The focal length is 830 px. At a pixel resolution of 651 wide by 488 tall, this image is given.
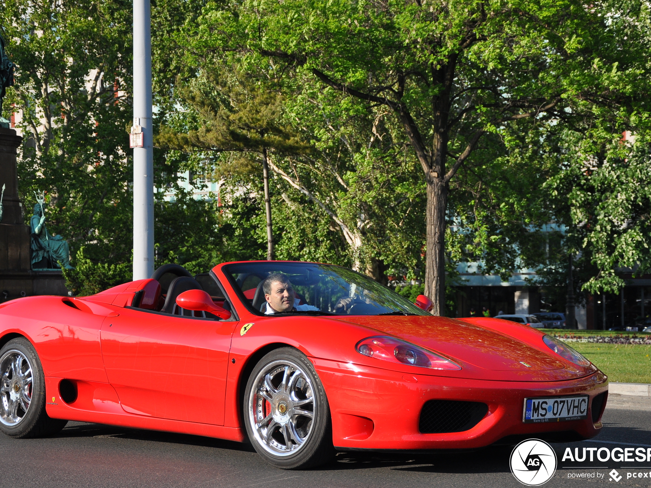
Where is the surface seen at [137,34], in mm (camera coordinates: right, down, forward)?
(-2454, -2737, 10785)

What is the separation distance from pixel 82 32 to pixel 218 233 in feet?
38.4

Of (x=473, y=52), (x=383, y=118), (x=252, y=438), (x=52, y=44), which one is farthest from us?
(x=52, y=44)

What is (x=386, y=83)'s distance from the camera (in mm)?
22192

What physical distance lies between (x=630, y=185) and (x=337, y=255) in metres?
13.1

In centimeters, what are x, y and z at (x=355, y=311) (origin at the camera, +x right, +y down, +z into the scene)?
(19, 44, 539)

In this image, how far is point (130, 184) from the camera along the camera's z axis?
44.9 m

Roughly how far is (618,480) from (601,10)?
16.7 metres

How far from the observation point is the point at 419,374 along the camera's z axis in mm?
4322

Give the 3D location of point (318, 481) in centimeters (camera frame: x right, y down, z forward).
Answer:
(-4, 126, 441)

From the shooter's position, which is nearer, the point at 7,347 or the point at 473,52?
the point at 7,347

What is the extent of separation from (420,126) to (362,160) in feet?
17.9

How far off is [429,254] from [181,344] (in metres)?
14.1

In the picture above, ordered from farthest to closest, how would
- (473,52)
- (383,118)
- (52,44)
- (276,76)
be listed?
(52,44), (383,118), (276,76), (473,52)

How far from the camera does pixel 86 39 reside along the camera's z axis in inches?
1598

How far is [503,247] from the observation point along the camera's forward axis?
34430 millimetres

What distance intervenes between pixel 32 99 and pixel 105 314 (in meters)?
39.0

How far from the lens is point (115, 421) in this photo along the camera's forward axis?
5594 mm

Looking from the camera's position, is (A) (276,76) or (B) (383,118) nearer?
(A) (276,76)

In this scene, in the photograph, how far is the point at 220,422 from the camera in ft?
16.4

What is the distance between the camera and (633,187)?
24668mm

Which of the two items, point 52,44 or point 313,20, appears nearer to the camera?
point 313,20

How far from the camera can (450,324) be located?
5353 millimetres
